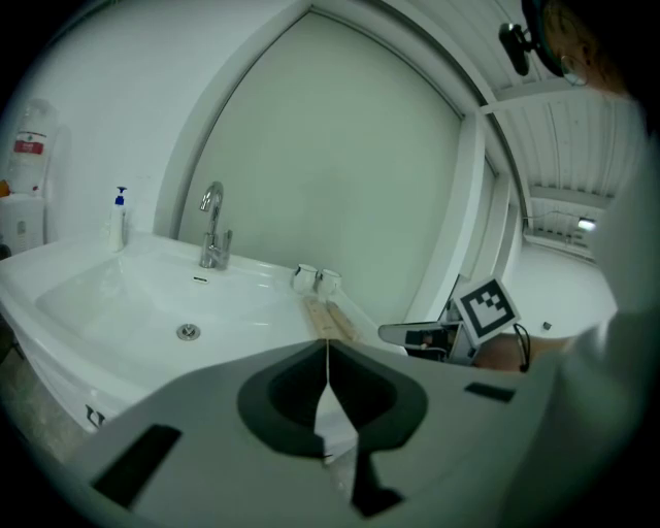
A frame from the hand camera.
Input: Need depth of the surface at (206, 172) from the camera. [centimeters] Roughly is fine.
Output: The surface at (206, 172) sits about 49 cm away.
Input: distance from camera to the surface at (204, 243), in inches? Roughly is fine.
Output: Maybe 16 in.
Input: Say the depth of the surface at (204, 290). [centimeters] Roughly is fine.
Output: It's 39 cm away.
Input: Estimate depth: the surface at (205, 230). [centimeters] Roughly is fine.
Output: Looks like 55 cm.
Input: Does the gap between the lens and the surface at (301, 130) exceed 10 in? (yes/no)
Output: yes
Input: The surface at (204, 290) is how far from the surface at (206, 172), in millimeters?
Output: Approximately 494 mm.
